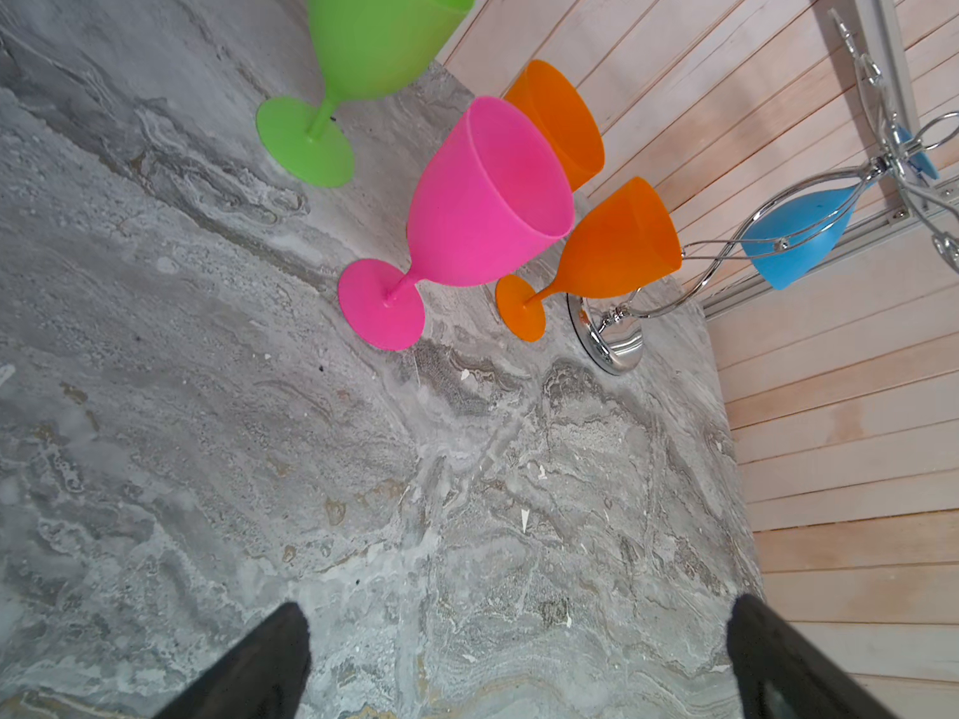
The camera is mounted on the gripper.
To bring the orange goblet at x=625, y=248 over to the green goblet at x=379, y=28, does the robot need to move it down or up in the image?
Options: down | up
up
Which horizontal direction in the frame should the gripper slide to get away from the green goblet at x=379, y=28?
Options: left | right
right
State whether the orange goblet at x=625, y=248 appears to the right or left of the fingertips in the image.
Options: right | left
right
